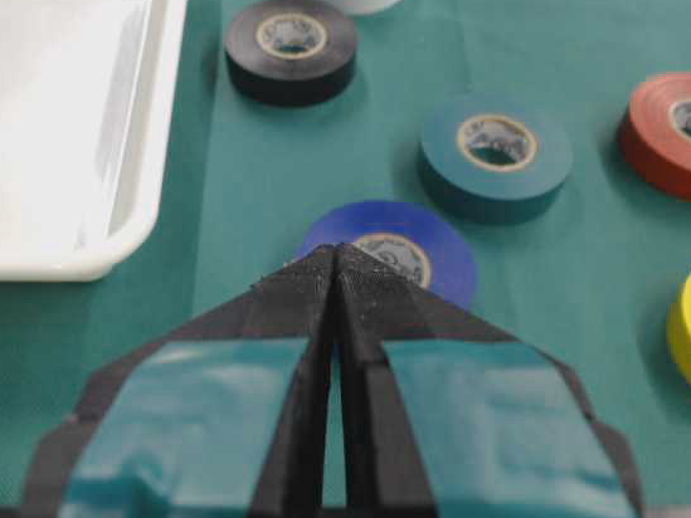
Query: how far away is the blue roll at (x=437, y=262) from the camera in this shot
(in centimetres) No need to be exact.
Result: Roughly 33 centimeters
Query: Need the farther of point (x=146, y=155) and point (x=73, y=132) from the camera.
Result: Point (x=73, y=132)
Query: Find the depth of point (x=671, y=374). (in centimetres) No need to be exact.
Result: Roughly 32 centimeters
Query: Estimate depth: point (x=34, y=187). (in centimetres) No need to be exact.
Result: Roughly 35 centimeters
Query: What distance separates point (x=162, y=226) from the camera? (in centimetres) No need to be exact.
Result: Roughly 34 centimeters
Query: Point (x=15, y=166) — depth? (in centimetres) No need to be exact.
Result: Roughly 36 centimeters
